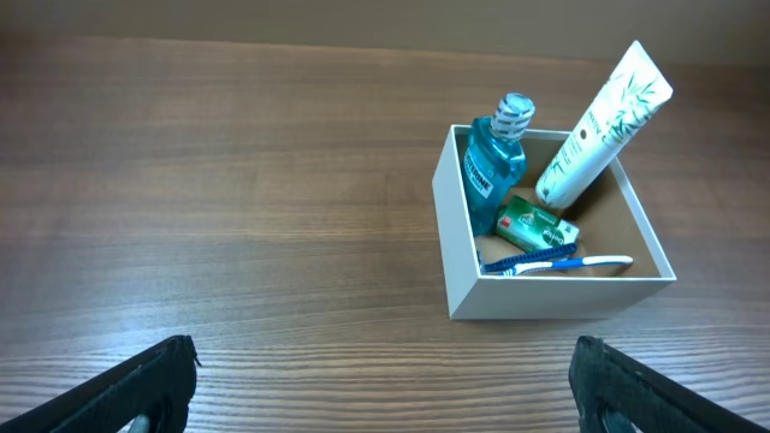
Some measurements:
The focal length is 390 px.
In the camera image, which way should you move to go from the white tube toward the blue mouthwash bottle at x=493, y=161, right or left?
left

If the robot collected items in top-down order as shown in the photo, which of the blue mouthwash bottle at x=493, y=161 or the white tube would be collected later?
the blue mouthwash bottle

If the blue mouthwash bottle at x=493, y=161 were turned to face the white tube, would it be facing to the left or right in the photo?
right

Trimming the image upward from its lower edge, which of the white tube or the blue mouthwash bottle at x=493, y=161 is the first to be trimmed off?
the blue mouthwash bottle

